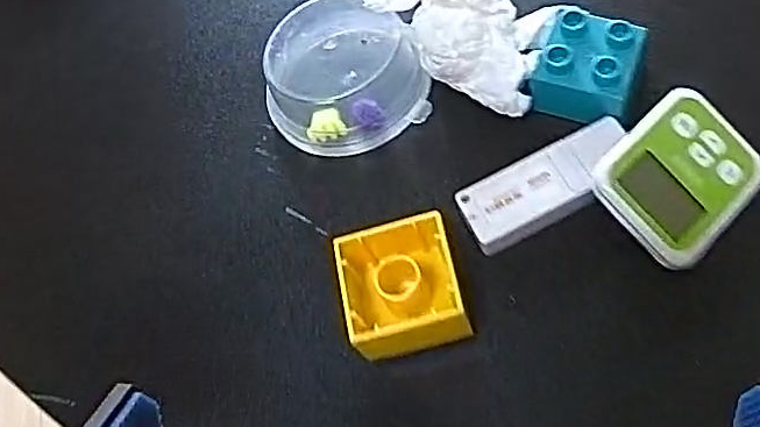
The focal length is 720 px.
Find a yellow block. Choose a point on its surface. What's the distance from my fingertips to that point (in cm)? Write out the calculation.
Where the fingertips would meet: pixel (447, 391), depth ≈ 12.9 cm
Yellow block: pixel (400, 298), depth ≈ 19.0 cm
Ahead = object depth - fingertip depth = 19.0 - 12.9 = 6.1 cm
Right of the fingertips ≈ -1.2 cm
Down from the fingertips ≈ -0.9 cm
Total distance = √(ahead² + right² + down²) = √(6.1² + (-1.2)² + (-0.9)²) = 6.3 cm
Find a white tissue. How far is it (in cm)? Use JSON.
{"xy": [473, 40], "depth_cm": 22.7}
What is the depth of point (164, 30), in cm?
29.3
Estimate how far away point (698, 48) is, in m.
0.240
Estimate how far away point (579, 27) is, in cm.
22.3
